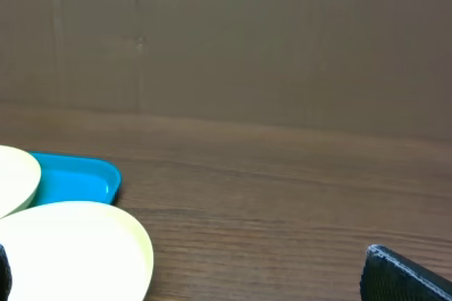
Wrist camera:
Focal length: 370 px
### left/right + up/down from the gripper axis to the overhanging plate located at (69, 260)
left by 10.3 cm, down by 17.2 cm

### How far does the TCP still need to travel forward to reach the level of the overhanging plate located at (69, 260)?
17.7 cm

